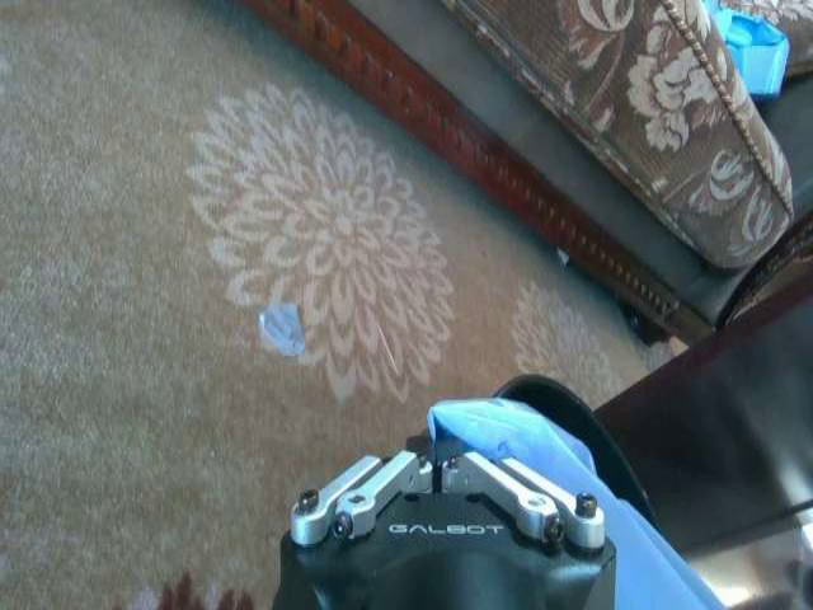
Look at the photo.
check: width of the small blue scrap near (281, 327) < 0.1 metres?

Yes.

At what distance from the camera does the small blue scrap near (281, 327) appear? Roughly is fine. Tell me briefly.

The estimated depth of the small blue scrap near (281, 327) from the camera is 50 centimetres.

